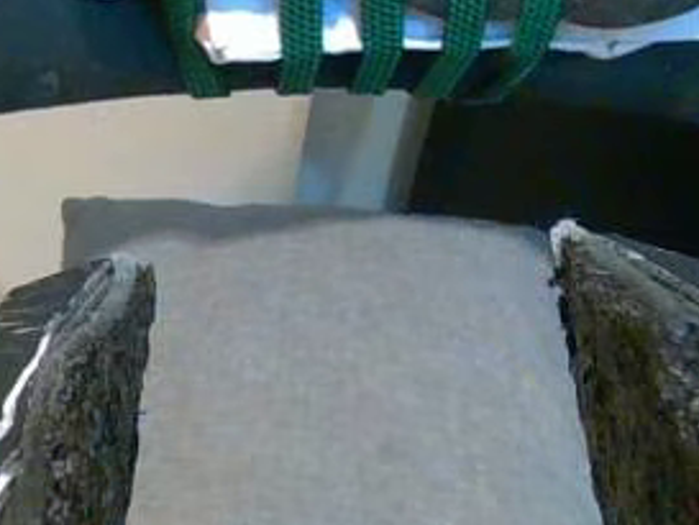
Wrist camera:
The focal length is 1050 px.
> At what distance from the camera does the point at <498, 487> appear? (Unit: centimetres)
The depth of the point at <498, 487> is 39 centimetres.
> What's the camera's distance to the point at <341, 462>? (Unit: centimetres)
From the viewpoint of this photo, the point at <341, 462> is 38 centimetres away.
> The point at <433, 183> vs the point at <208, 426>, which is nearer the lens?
Of the point at <433, 183> and the point at <208, 426>, nearest the camera position is the point at <208, 426>.
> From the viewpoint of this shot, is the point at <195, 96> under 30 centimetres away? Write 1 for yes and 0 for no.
0
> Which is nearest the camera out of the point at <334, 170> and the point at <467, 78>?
Between the point at <334, 170> and the point at <467, 78>, the one closer to the camera is the point at <467, 78>.
